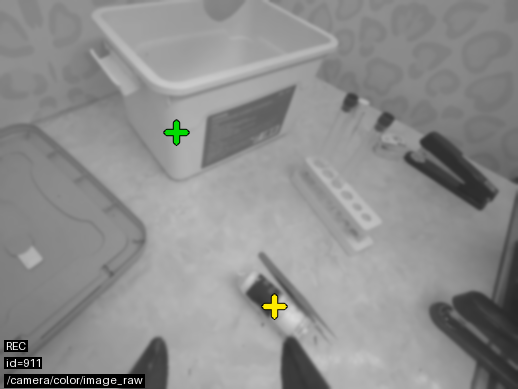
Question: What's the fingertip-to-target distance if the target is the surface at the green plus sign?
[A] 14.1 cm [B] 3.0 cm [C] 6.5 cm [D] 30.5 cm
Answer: D

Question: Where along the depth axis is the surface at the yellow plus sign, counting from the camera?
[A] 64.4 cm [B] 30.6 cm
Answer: B

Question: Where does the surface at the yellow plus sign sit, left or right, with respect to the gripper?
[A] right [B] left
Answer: A

